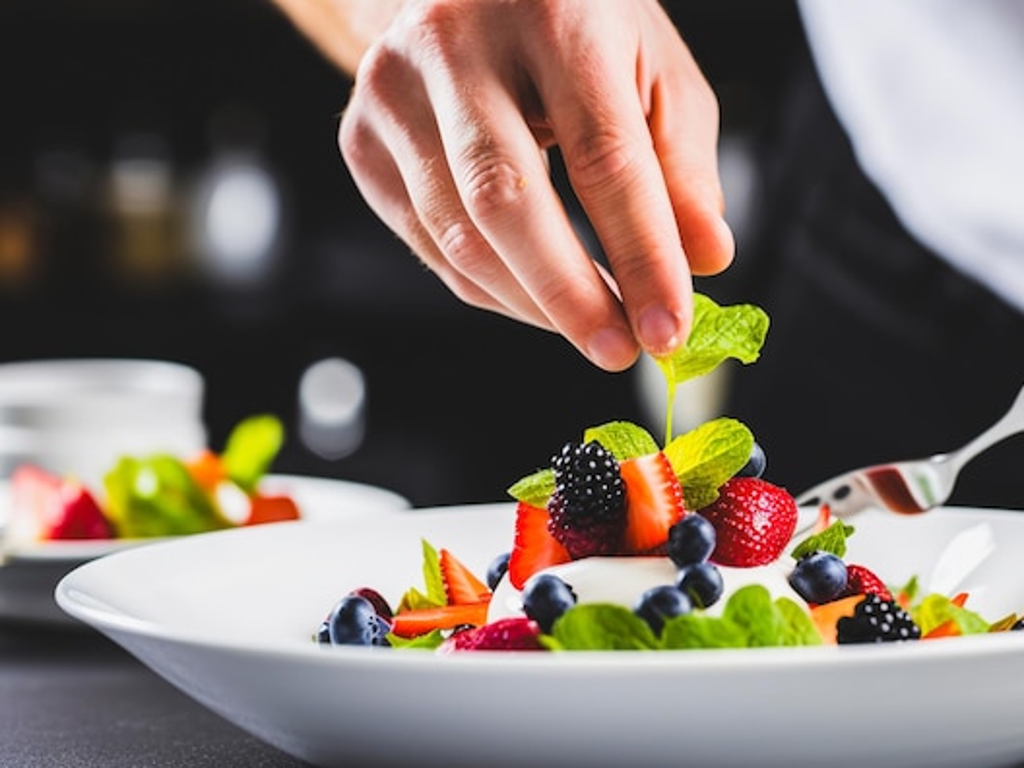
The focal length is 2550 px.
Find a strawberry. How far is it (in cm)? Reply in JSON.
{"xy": [495, 637], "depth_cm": 58.2}
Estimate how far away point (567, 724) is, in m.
0.524
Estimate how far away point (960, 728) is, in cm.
54.1
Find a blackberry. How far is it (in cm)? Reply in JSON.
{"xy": [586, 499], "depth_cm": 64.8}
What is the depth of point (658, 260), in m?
0.632
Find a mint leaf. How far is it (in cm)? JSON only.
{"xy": [710, 346], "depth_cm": 67.6}
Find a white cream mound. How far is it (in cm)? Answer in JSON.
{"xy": [637, 580], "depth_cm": 64.0}
